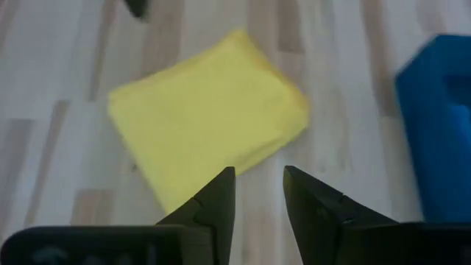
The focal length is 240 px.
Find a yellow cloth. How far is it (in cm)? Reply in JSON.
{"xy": [210, 115], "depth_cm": 28.6}
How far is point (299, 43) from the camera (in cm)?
33.0
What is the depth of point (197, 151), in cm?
27.3
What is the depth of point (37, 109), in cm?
27.4
